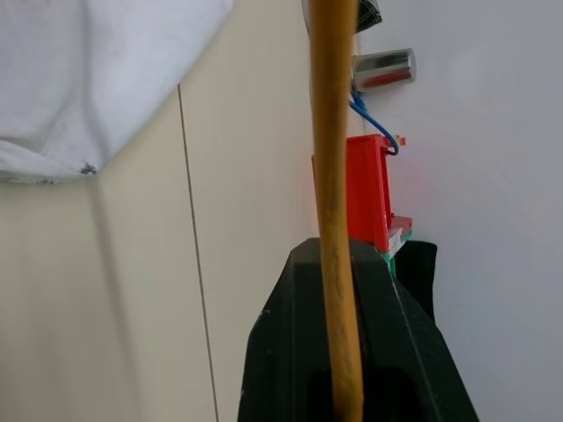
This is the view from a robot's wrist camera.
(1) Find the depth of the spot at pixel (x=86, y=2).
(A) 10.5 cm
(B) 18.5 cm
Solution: B
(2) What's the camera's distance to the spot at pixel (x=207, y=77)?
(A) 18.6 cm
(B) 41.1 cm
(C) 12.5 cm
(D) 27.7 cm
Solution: D
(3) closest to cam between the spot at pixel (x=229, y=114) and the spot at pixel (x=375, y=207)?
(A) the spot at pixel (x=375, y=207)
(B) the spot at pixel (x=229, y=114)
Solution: B
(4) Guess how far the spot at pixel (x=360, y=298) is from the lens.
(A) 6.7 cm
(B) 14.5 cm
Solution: A
